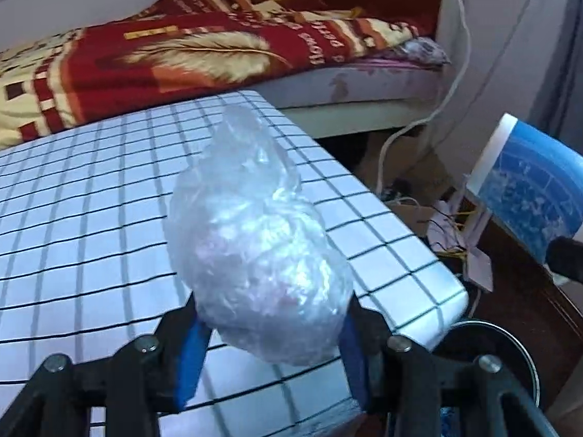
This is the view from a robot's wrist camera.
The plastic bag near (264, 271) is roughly 46 millimetres across.
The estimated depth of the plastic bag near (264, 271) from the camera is 82 millimetres.
